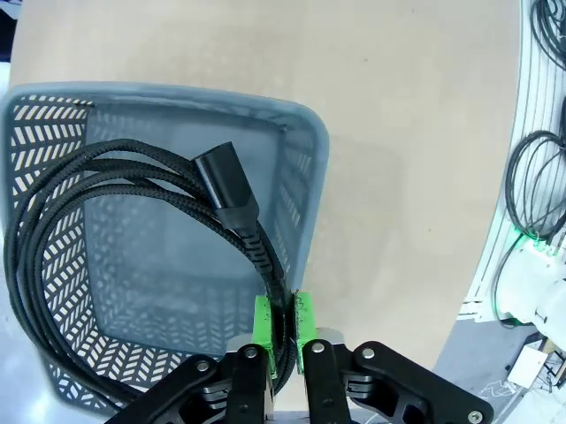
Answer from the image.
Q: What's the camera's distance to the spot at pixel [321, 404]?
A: I'd estimate 8 centimeters.
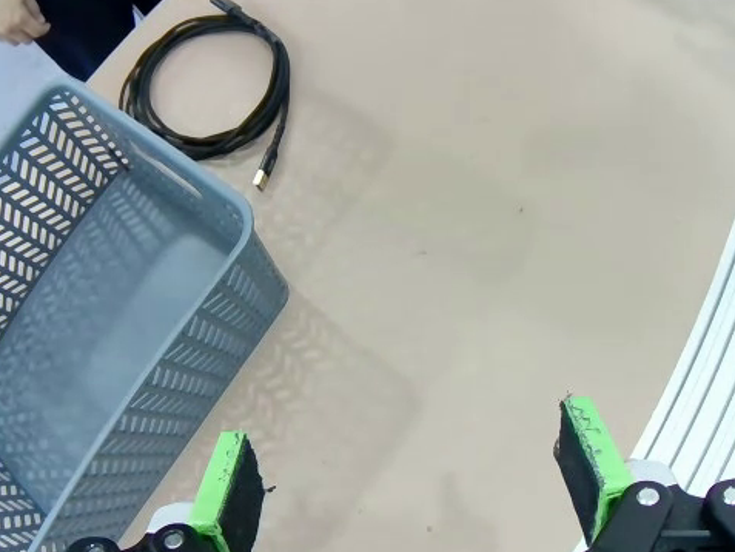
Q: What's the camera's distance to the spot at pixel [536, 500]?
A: I'd estimate 35 centimeters.
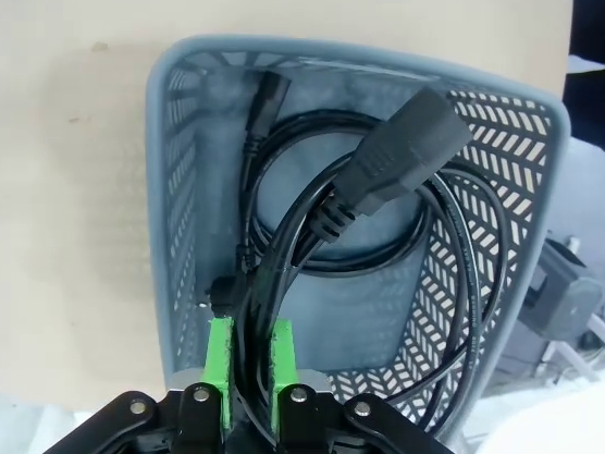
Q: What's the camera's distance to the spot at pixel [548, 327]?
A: I'd estimate 115 centimeters.
